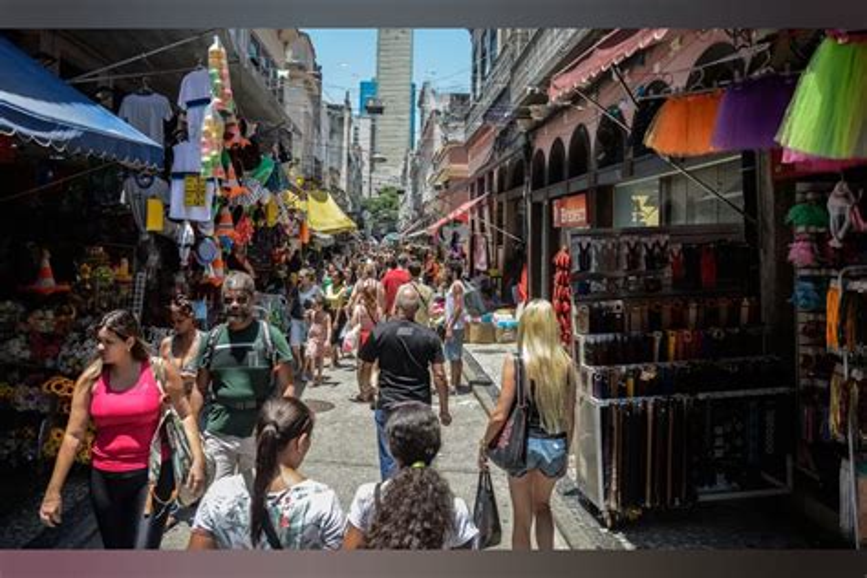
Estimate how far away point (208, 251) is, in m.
7.57
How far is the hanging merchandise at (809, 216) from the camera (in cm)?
507.4
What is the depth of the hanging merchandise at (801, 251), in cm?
509.4
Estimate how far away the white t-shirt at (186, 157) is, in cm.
662.9
